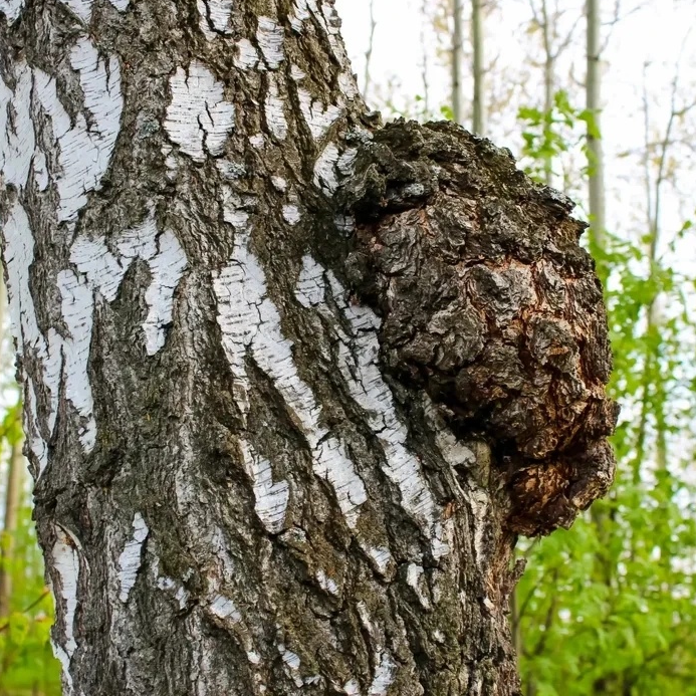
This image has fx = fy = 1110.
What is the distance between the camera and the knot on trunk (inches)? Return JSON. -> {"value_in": 28.7}
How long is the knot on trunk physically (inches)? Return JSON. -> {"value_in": 11.4}
